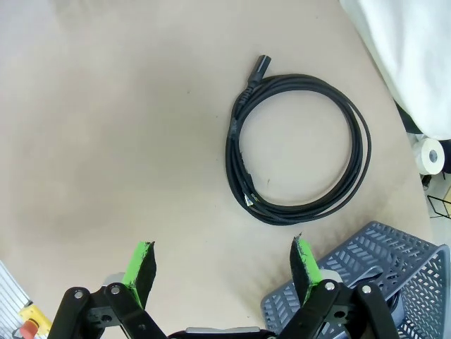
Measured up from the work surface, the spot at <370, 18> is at 3.7 centimeters.
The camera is 26.7 centimeters above the work surface.
